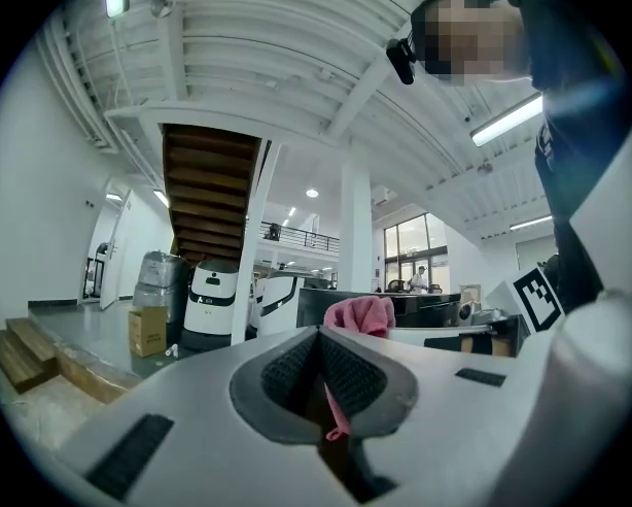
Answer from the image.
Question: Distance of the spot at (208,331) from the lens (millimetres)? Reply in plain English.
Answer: The spot at (208,331) lies at roughly 1480mm from the camera.

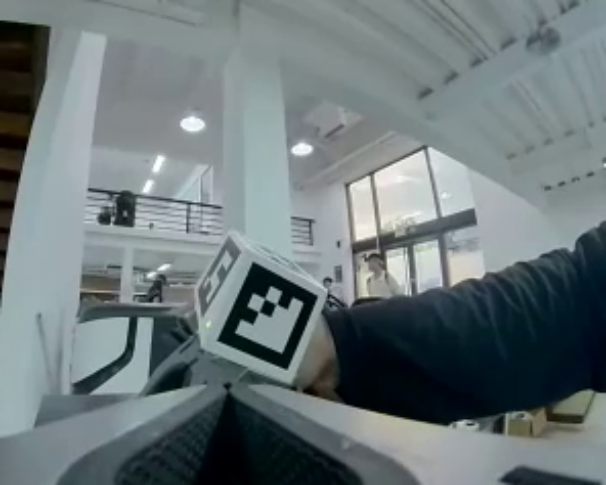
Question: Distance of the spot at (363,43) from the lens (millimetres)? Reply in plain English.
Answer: The spot at (363,43) lies at roughly 1849mm from the camera.

